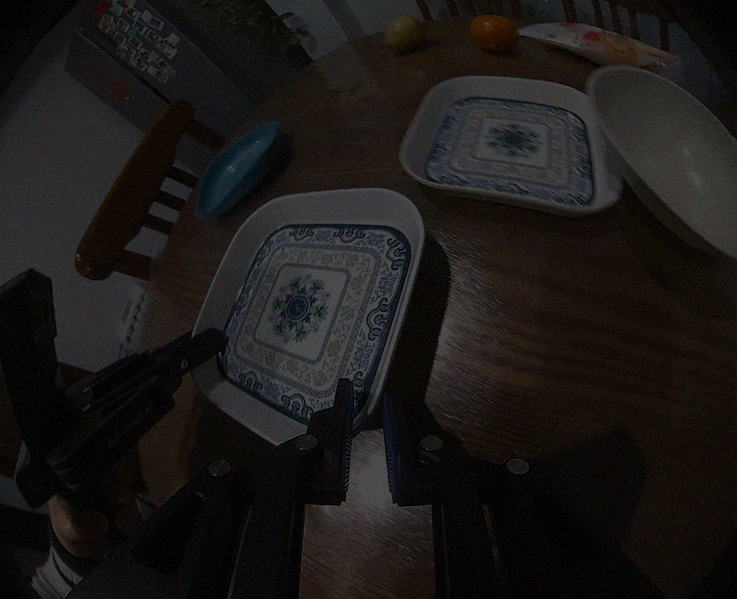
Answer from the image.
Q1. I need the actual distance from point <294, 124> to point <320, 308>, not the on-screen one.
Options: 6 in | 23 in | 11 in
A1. 11 in

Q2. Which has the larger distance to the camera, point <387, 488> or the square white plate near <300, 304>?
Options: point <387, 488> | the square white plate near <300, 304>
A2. the square white plate near <300, 304>

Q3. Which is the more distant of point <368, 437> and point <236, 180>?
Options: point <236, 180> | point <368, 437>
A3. point <236, 180>

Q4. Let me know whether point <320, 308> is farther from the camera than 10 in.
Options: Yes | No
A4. No

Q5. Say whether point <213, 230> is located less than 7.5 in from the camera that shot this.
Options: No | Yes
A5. No

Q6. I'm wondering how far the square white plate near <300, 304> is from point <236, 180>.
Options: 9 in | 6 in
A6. 9 in

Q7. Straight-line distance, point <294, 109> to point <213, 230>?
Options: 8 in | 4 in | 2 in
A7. 8 in

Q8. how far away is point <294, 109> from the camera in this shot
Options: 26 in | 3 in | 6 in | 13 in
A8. 13 in

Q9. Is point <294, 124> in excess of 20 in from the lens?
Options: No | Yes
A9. No

